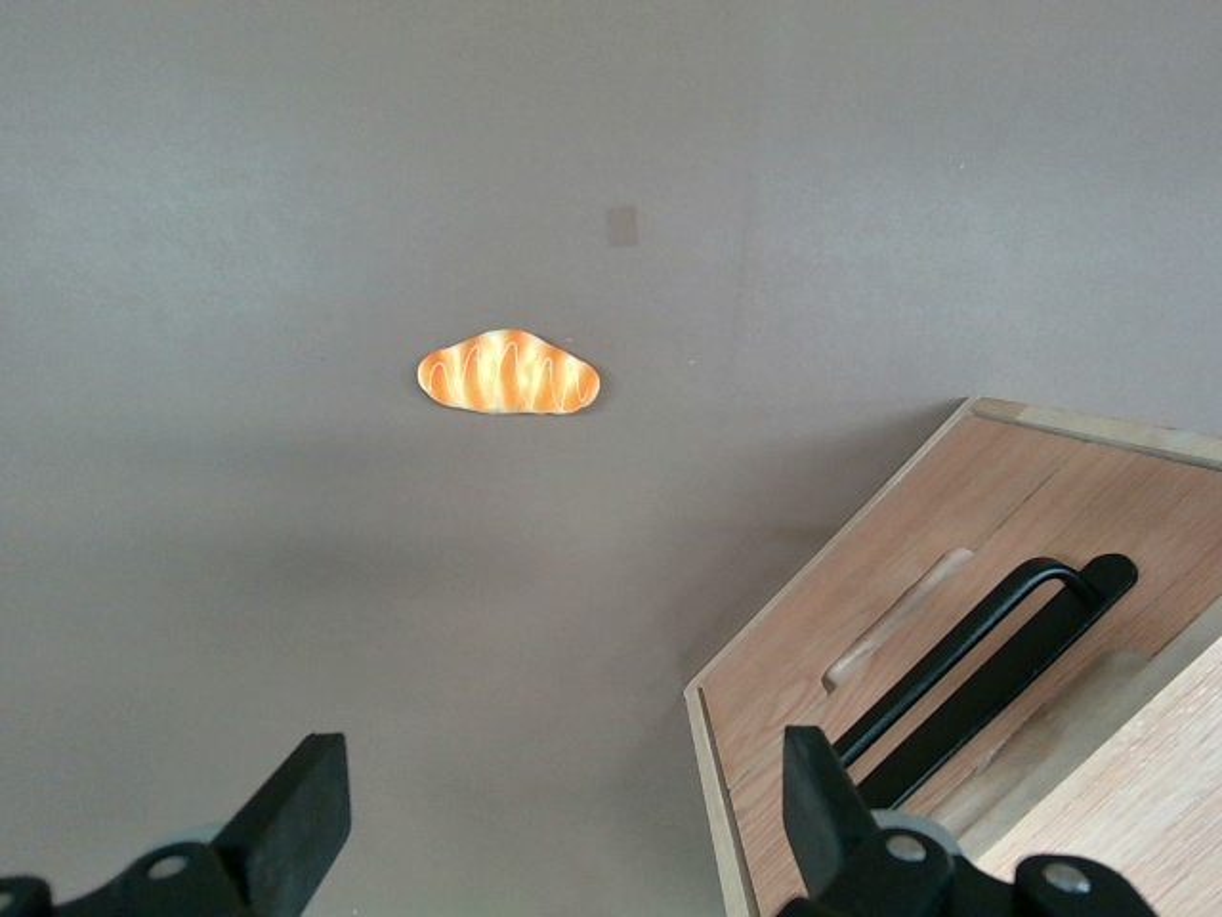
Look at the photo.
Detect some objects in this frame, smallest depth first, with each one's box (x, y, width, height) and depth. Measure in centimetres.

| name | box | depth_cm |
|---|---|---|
| wooden box | [685, 399, 537, 516] | 29.0 |
| orange bread toy | [418, 331, 182, 84] | 56.6 |

